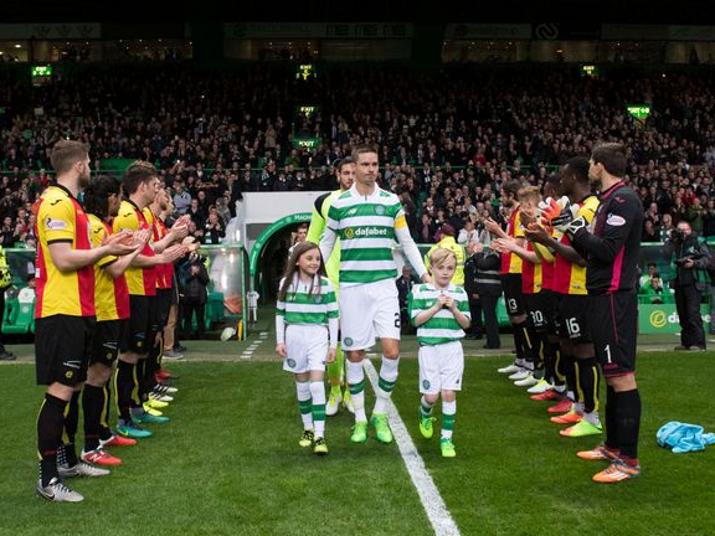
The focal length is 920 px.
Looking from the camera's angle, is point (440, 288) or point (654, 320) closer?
point (440, 288)

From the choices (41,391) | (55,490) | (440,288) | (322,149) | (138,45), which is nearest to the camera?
(55,490)

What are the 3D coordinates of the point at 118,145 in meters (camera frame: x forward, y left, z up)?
(31.11, 8.08, 4.14)

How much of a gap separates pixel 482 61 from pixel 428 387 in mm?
36979

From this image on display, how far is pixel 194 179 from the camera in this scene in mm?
24877

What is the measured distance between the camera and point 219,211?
2247 centimetres

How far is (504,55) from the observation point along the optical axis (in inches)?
1684

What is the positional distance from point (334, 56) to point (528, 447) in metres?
36.8

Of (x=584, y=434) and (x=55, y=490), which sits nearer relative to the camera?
(x=55, y=490)

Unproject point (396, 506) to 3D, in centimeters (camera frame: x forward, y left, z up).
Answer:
(563, -24, -147)

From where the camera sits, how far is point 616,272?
20.9 ft

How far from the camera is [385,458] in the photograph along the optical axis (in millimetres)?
6984

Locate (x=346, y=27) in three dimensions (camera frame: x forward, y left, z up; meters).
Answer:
(41.13, 0.47, 10.75)

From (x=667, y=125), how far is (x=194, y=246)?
30.2 m

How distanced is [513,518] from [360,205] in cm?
305

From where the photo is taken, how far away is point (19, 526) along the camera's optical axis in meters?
5.47

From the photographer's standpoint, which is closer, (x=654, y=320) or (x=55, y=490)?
(x=55, y=490)

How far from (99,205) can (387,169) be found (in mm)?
19278

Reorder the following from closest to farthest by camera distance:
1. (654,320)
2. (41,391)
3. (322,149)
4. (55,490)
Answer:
(55,490)
(41,391)
(654,320)
(322,149)

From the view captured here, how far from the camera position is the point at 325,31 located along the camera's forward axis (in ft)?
135

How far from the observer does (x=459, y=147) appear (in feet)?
98.7

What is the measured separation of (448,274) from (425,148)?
928 inches

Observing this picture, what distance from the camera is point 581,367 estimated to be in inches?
311
